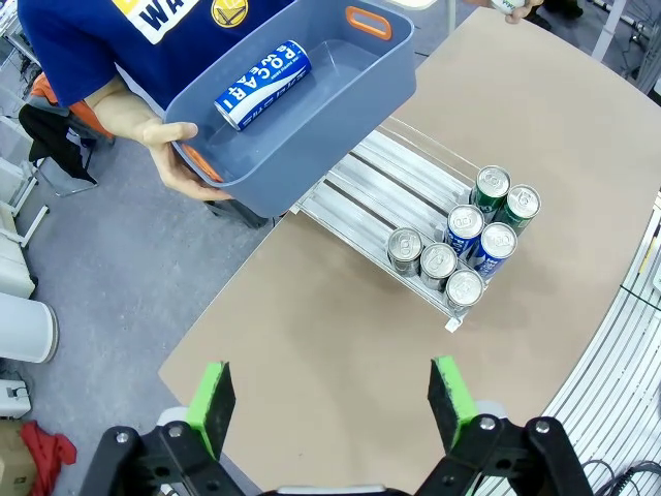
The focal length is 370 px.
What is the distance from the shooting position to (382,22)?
15.83 inches

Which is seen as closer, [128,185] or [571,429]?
[571,429]

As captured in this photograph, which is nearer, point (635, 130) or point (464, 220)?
point (464, 220)

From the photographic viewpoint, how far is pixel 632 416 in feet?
1.854

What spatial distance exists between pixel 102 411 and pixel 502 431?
2148 mm

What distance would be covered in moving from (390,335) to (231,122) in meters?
0.415

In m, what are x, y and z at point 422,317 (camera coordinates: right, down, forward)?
(0.153, 0.112, 0.608)

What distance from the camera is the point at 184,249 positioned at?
176.0cm

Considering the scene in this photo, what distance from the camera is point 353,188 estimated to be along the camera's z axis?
690 mm

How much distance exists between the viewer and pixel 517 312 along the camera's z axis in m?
0.574

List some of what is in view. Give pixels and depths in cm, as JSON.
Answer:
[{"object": "blue can", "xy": [263, 85], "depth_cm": 44.0}]

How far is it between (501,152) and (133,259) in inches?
71.88

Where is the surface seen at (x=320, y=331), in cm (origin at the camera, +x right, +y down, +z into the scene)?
(-1.9, 13.9, 63.8)

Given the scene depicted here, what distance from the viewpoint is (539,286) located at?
0.575 m

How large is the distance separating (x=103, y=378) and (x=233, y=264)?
993 mm

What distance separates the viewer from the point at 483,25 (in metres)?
0.744

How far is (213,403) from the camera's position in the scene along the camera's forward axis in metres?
0.121

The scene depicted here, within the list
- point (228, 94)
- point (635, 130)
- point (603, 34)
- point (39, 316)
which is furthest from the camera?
point (39, 316)
